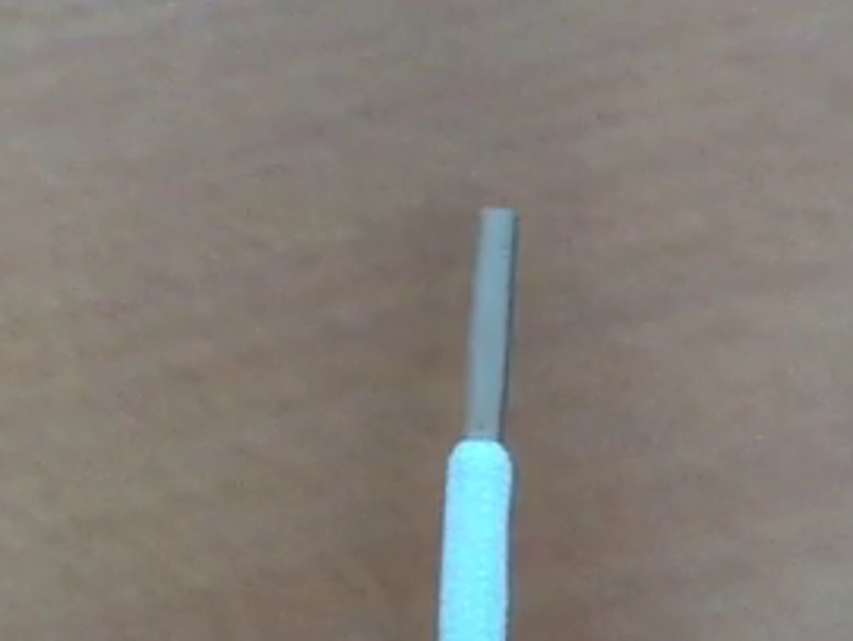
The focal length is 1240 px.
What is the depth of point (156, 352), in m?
0.10
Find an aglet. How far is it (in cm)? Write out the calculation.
Position in the image: (497, 320)
Edges: (483, 438), (499, 208)
Size in the image = √((499 − 483)² + (438 − 208)²) = 231 px
Actual size ≈ 1.9 cm
Distance = focal length × actual size / size in the image = 1240 × 1.9 / 231 = 10.2 cm
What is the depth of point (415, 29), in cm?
10.1
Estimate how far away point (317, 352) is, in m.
0.10
